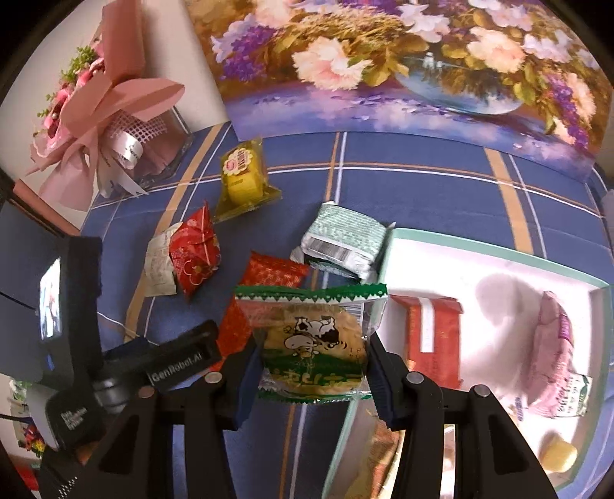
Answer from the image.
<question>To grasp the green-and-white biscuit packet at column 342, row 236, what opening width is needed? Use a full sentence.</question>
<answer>Side to side, the width of the green-and-white biscuit packet at column 342, row 236 is about 0.060 m.</answer>
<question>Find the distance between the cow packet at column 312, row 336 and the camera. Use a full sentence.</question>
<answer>In camera coordinates, the cow packet at column 312, row 336 has a depth of 0.094 m.</answer>
